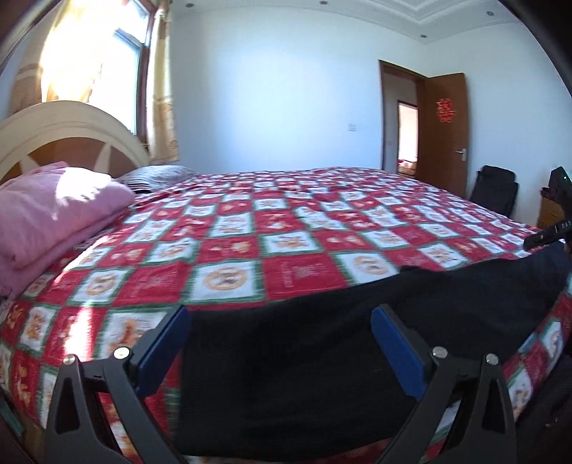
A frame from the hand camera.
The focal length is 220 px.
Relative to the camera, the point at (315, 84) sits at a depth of 197 cm.
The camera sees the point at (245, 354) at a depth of 15 cm.
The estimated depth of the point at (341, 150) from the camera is 234 cm.
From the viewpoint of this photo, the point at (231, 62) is 174 cm away.
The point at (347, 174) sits 134 cm from the camera.
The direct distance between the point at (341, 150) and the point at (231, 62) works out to 165 cm.
